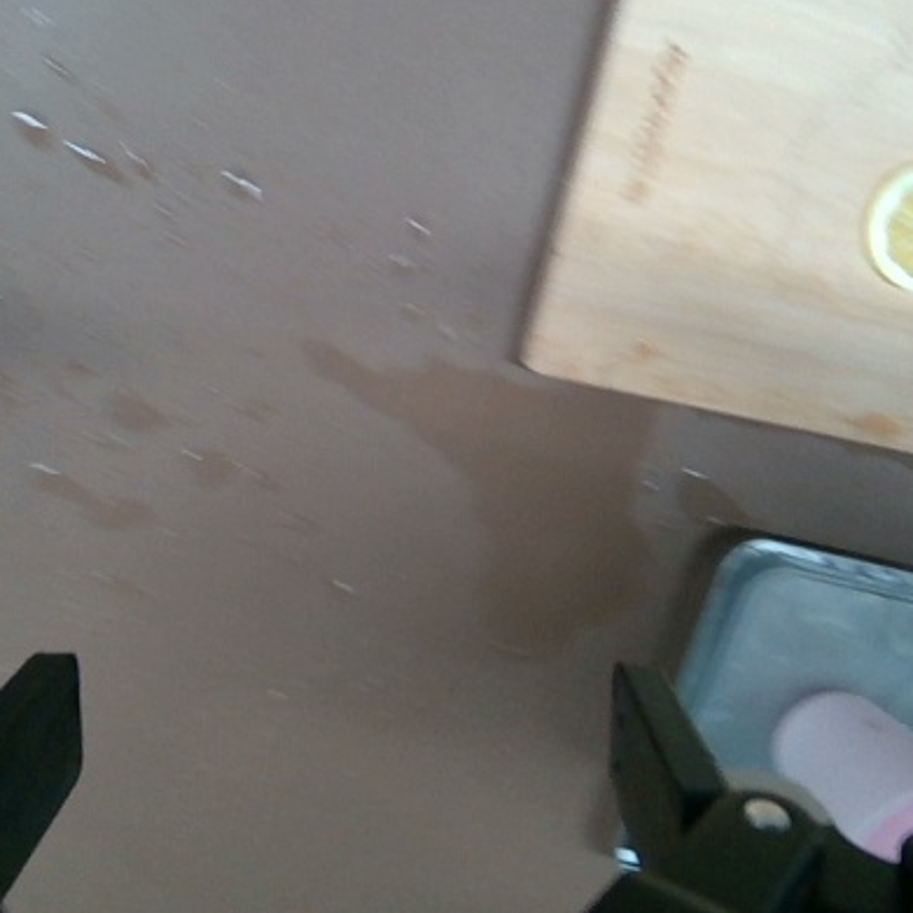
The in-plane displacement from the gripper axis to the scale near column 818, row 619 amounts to 0.209 meters right and 0.082 meters down.
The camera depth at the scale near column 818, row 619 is 0.434 meters.
